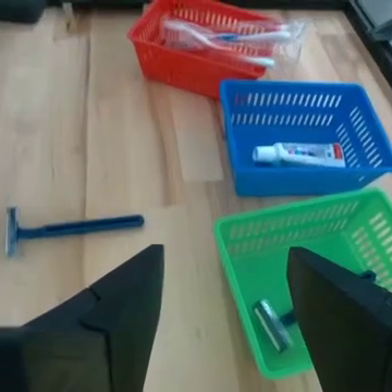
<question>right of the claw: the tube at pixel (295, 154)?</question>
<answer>yes</answer>
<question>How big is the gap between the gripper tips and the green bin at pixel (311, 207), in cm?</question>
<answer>19.1</answer>
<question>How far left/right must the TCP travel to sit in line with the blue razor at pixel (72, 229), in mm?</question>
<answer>120 left</answer>
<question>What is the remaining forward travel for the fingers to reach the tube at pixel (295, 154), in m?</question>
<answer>0.252</answer>
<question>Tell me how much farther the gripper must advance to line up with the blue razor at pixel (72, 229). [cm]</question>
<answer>17.7</answer>
